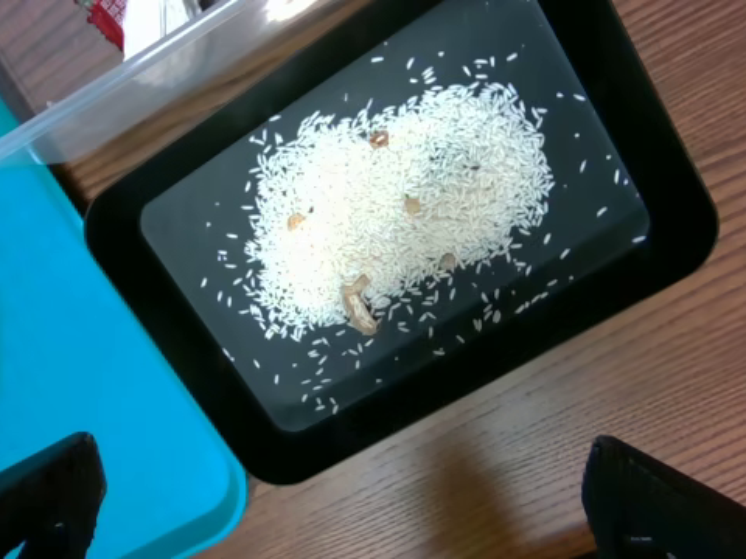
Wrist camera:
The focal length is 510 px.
<question>Can you tell me the distance from the gripper's fingers to the black tray at (153, 241) (cm)? Leave out the unit.</question>
<answer>23.8</answer>
